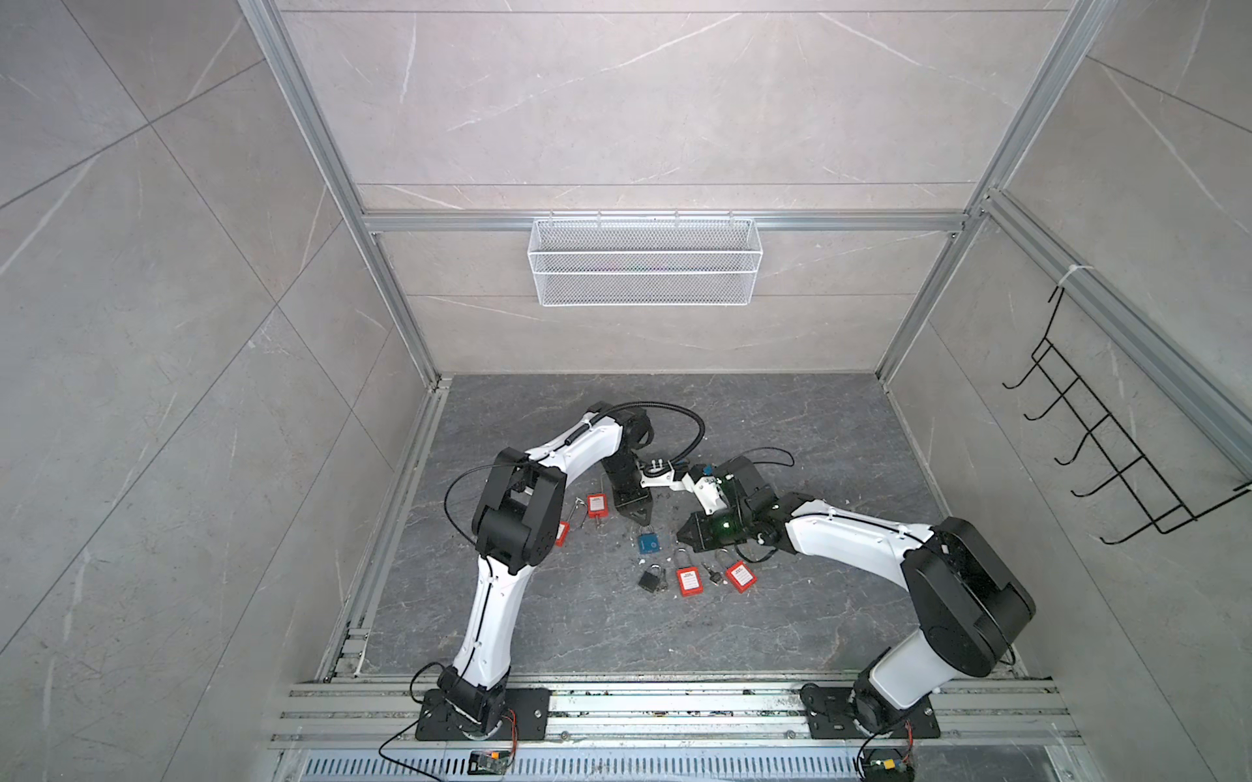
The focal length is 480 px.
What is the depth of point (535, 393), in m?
1.198
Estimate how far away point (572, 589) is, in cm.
88.6
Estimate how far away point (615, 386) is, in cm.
121.6
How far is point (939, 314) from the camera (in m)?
1.076
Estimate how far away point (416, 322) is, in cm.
115.4
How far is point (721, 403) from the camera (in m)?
1.178
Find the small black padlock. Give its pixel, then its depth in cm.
(650, 579), 89.2 cm
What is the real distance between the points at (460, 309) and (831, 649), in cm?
103.4
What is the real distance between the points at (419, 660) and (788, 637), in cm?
63.6
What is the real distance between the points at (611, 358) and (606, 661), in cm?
70.5
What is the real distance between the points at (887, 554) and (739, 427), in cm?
63.1
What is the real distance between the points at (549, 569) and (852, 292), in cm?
89.5
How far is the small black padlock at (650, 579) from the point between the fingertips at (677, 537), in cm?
9.6
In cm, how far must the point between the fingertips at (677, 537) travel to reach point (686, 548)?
6.2
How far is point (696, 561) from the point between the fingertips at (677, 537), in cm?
7.6
